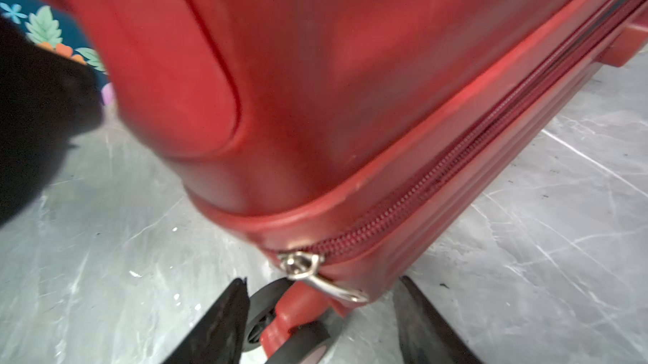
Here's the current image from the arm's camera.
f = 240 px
If this picture were rotated 90 degrees clockwise, which of the luggage at [338, 82] or the caster wheel at [264, 300] would be further left?
Answer: the caster wheel
A robot ignoring depth compares the image sizes of the luggage at [338, 82] and the caster wheel at [264, 300]. Would it overestimate or underestimate the true size of the luggage at [338, 82] relative to the caster wheel at [264, 300]?
Answer: overestimate
If the gripper traveled in a straight line from the camera to each object, which trip would be longer, the caster wheel at [264, 300] or the luggage at [338, 82]?
Answer: the caster wheel
